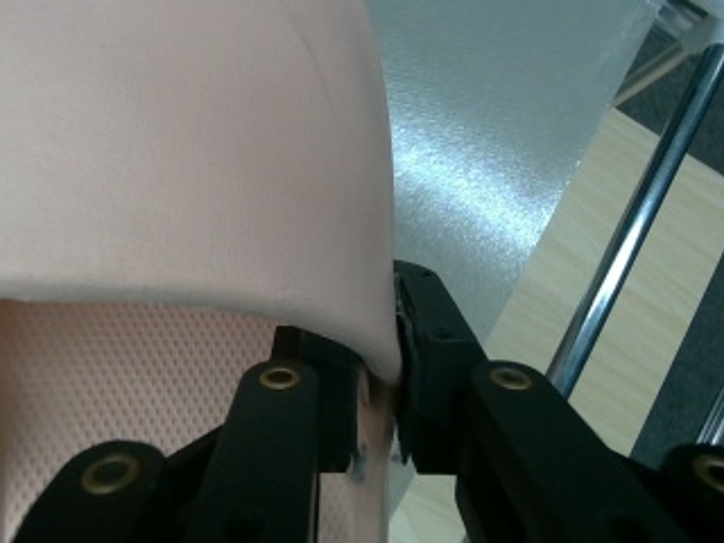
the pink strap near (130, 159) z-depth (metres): 0.06
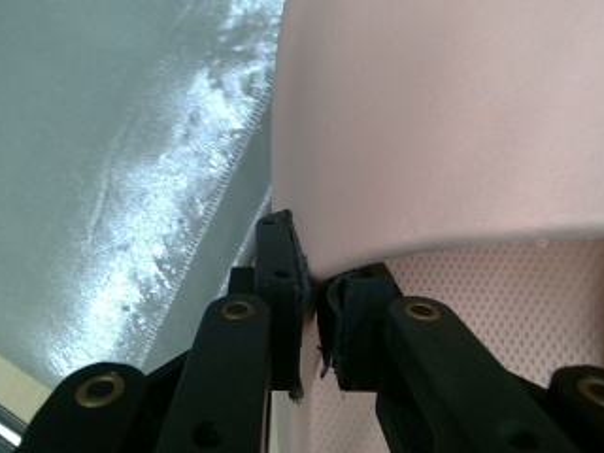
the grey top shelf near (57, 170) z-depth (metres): 0.20
